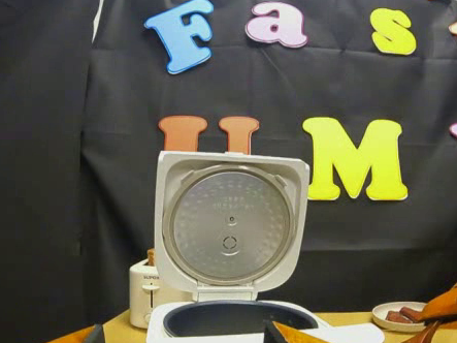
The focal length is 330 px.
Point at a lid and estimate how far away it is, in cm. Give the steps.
Location: (231, 194)
Edges: (155, 223), (302, 230)
Apparent size = sqrt((302 - 155)^2 + (230 - 223)^2) = 147 px
Actual size: about 22.6 cm
Distance from the camera = focal length * actual size / apparent size = 330 * 22.6 / 147 = 50.7 cm
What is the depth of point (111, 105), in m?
1.03
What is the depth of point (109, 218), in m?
0.99
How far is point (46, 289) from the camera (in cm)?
86.0
